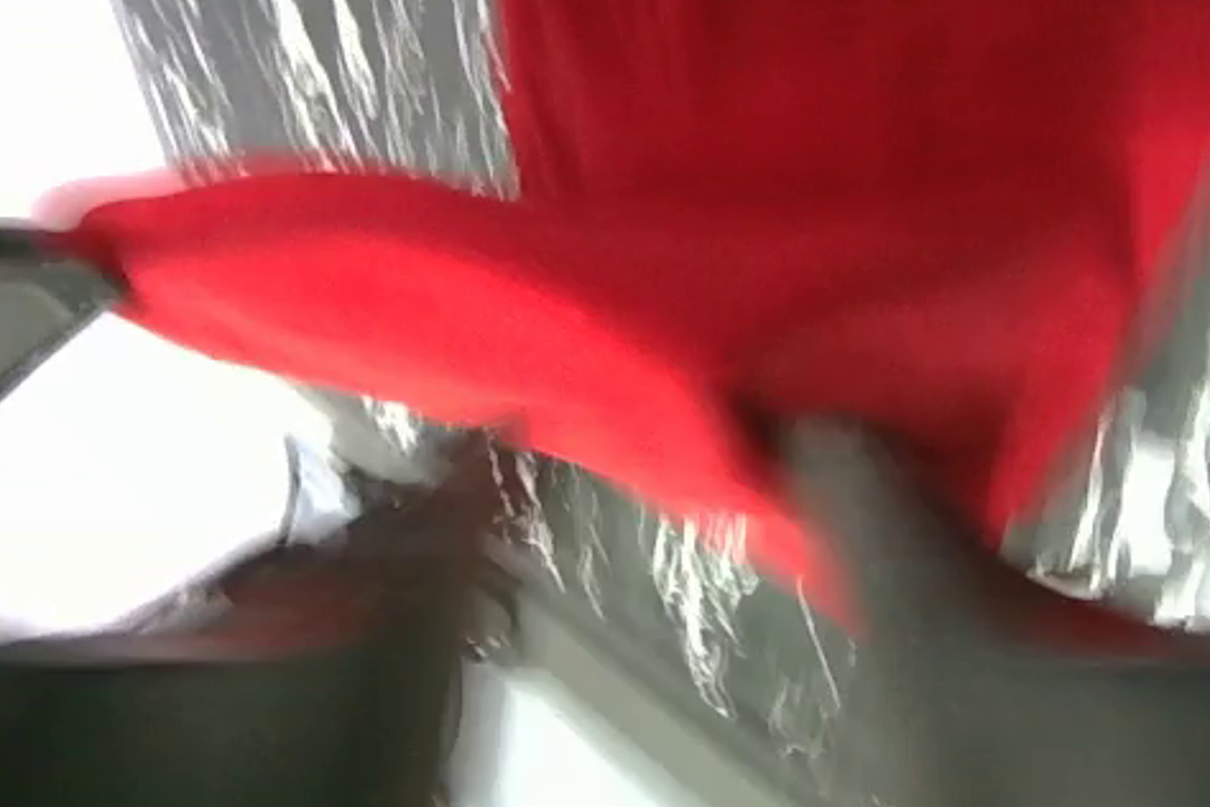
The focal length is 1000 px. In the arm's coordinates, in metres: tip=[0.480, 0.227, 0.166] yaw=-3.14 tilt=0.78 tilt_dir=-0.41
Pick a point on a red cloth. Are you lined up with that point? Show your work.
Red cloth: at (858, 157)
Going straight down, the gripper lands at: (733, 367)
Offset right in the picture ≈ -0.054 m (as if seen from straight overhead; perspective puts the point's pixel right of the landing spot)
Offset up in the picture ≈ -0.025 m (as if seen from straight overhead; perspective puts the point's pixel above the landing spot)
Picture right, in the arm's axes = (cos(yaw), sin(yaw)) = (cos(-3.14), sin(-3.14)) = (-1.000, -0.002)
Picture up, in the arm's axes = (-sin(yaw), cos(yaw)) = (0.002, -1.000)
Move = offset right * picture right + offset up * picture up = -0.054 * (-1.000, -0.002) + (-0.025) * (0.002, -1.000) = (0.054, 0.025) m
Goal = tip + move = (0.480, 0.227) + (0.054, 0.025) = (0.534, 0.252) m
Distance to move = sqrt(0.054^2 + 0.025^2) = 0.060 m
Lined up (within 0.02 m)? 0.060 >= 0.02, so no
